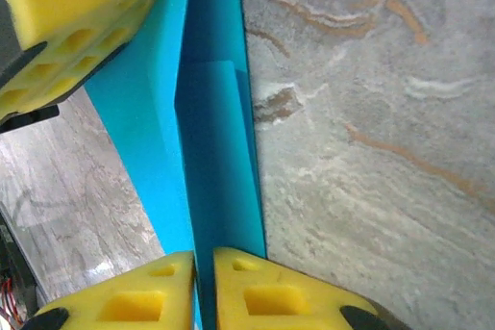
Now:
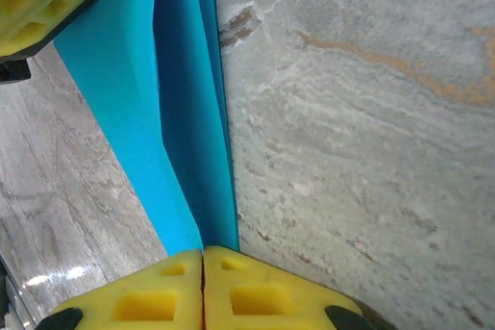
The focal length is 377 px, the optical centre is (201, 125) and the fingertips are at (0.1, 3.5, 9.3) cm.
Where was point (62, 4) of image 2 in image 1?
[91, 59]
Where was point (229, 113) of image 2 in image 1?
[265, 187]
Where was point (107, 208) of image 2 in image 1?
[137, 250]
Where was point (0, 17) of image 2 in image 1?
[32, 83]
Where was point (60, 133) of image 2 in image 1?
[89, 167]
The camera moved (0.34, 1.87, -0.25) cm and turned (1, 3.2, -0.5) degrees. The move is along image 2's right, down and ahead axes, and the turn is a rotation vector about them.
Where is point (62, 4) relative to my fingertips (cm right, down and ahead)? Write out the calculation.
Match in image 1: (91, 59)
Lens distortion: small
Without the rotation = (91, 59) rotated by (-1, -3.2, 0.5) degrees = (69, 64)
Shift in y = 64 - 4 = 60 px
Pixels from centre = 64 - 125 = -61 px
Depth = (focal length * move down - pixels from centre * move ahead) / shift = (377 * 1.87 - (-61) * (-0.25)) / 60 = (704.99 - 15.25) / 60 = 689.74 / 60 = 11.5 cm
Right of the camera = (x - centre x) * depth / focal length = (62 - 201) * 11.5 / 377 = -4.2 cm
Down from the camera = (y - centre y) * depth / focal length = (4 - 125) * 11.5 / 377 = -3.7 cm
From the fingertips = (right, down, depth) - fingertips = (-4.2, -3.7, 11.5) - (0.1, 3.5, 9.3) = (-4.3, -7.2, 2.2) cm
Would the fingertips close on that exact spot? no
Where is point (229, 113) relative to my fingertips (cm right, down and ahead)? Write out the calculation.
Match in image 1: (265, 187)
Lens distortion: small
Without the rotation = (265, 187) rotated by (-1, -3.2, 0.5) degrees = (243, 194)
Shift in y = 194 - 113 = 81 px
Pixels from centre = 194 - 125 = 69 px
Depth = (focal length * move down - pixels from centre * move ahead) / shift = (377 * 1.87 - 69 * (-0.25)) / 81 = (704.99 - (-17.25)) / 81 = 722.24 / 81 = 8.9 cm
Right of the camera = (x - centre x) * depth / focal length = (229 - 201) * 8.9 / 377 = 0.7 cm
Down from the camera = (y - centre y) * depth / focal length = (113 - 125) * 8.9 / 377 = -0.3 cm
From the fingertips = (right, down, depth) - fingertips = (0.7, -0.3, 8.9) - (0.1, 3.5, 9.3) = (0.6, -3.8, -0.4) cm
Would the fingertips close on that exact spot? no
